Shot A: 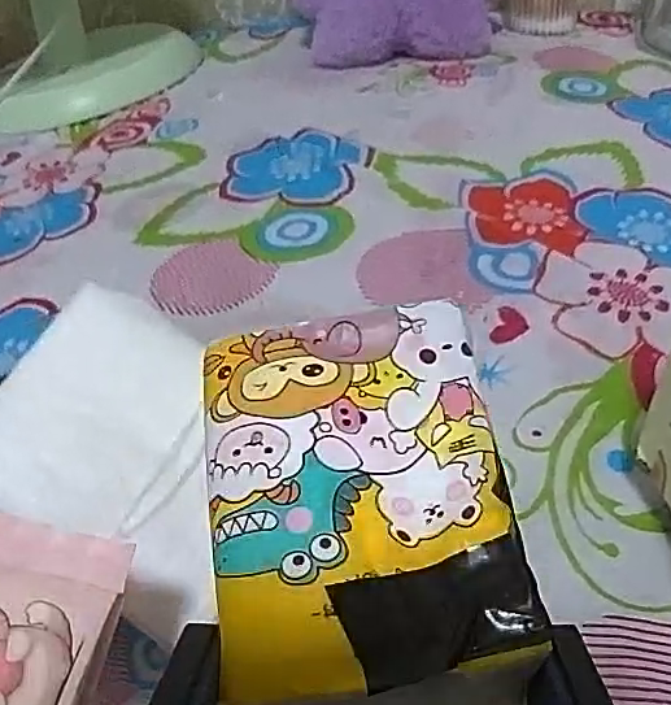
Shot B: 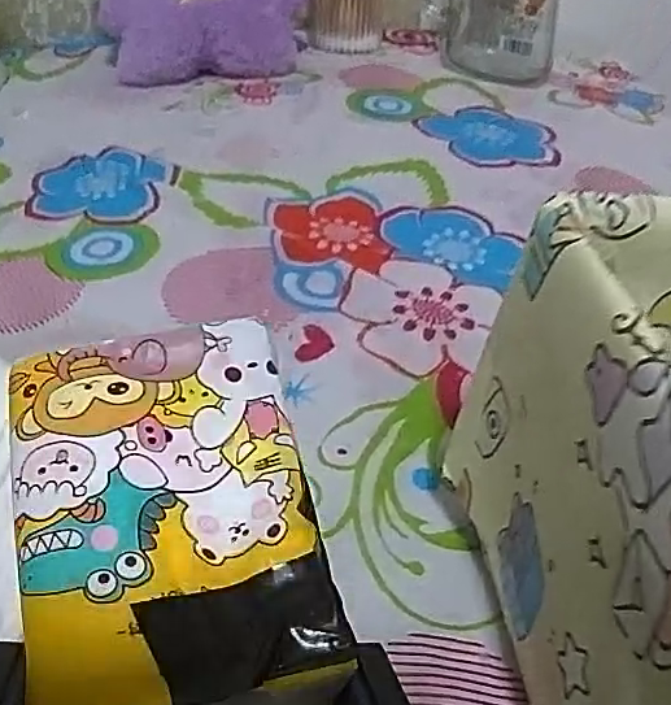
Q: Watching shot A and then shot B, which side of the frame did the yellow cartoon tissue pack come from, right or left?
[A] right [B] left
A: A
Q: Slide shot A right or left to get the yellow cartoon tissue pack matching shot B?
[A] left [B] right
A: A
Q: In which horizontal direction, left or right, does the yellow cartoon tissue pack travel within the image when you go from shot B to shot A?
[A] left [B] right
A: B
